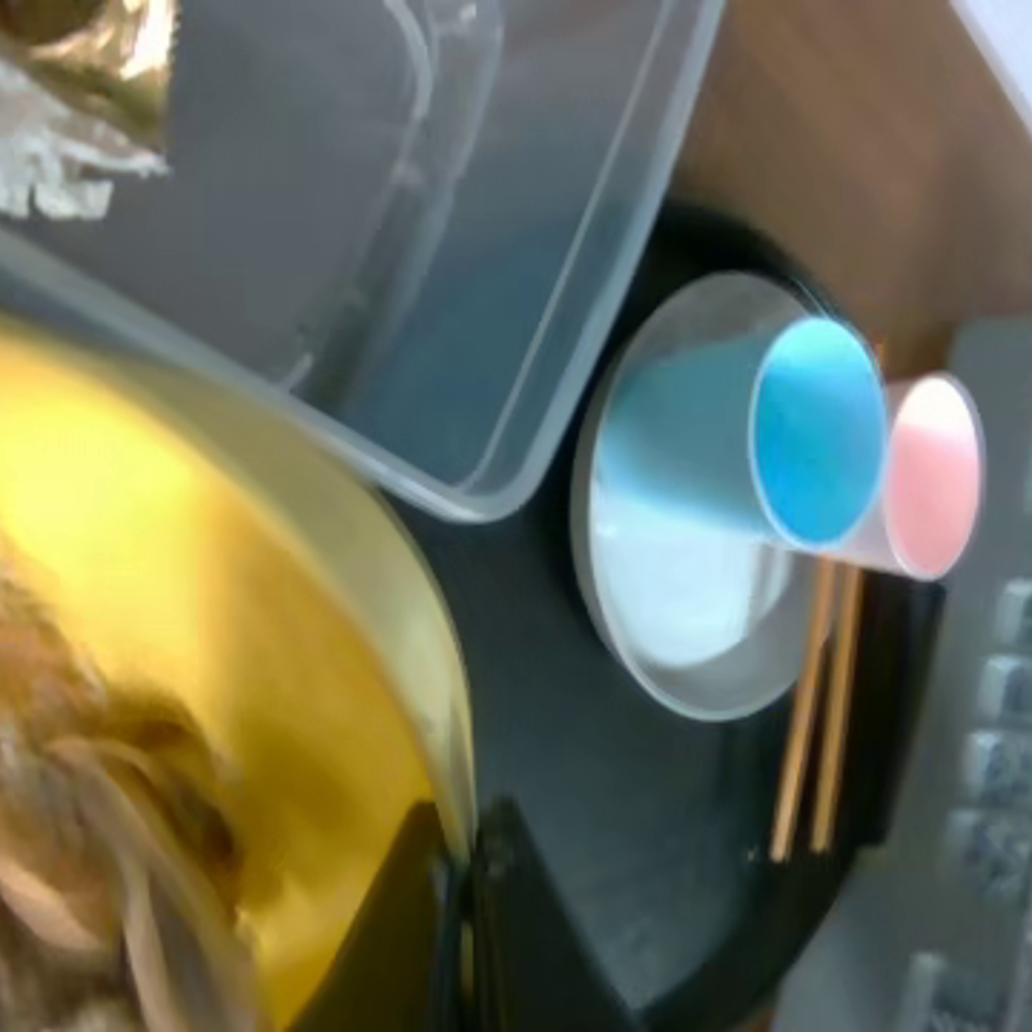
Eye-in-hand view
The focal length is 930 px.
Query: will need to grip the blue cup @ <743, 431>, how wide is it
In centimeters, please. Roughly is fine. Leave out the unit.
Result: 7
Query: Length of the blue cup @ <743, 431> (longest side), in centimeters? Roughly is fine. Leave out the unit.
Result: 10
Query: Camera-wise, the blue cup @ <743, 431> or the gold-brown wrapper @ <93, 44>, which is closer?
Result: gold-brown wrapper
